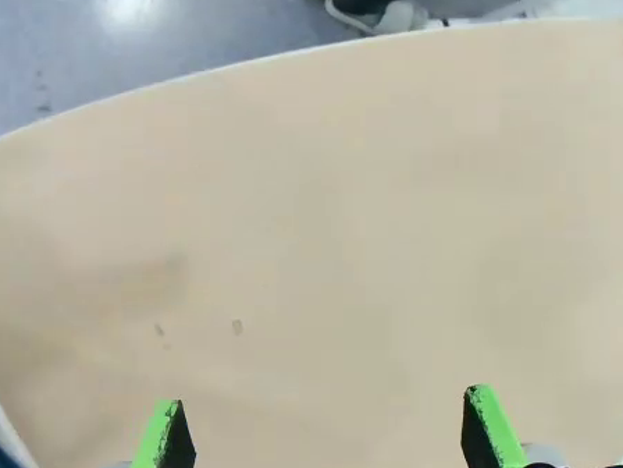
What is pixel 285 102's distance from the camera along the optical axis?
38.9 cm

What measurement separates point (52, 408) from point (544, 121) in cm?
53.0

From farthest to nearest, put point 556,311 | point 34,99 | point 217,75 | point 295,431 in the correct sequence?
1. point 34,99
2. point 556,311
3. point 295,431
4. point 217,75

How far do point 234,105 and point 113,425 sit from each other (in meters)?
0.262

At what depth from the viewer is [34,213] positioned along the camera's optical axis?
32.7 cm

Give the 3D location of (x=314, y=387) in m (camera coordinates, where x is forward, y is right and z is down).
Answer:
(0.406, 0.002, 0.127)

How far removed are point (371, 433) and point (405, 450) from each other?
45 mm

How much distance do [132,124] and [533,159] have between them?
38.0 cm

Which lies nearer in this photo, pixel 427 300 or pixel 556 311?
pixel 427 300

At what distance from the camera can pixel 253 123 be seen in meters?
0.380

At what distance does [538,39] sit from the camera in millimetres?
478

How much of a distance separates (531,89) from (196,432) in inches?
17.95

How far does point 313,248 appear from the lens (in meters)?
0.402

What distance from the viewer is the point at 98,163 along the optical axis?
342 mm

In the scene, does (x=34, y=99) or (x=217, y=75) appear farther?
(x=34, y=99)

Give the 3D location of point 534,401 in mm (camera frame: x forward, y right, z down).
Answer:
(500, 247, 184)

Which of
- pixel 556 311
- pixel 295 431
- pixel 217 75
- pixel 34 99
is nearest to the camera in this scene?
pixel 217 75

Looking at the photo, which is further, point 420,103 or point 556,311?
point 556,311

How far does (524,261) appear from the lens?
481mm

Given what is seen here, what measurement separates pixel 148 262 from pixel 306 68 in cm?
19.5

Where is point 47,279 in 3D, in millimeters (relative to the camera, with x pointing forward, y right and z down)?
(331, -192, 30)

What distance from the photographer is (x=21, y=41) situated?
3.519 ft

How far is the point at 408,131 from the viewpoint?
1.402ft
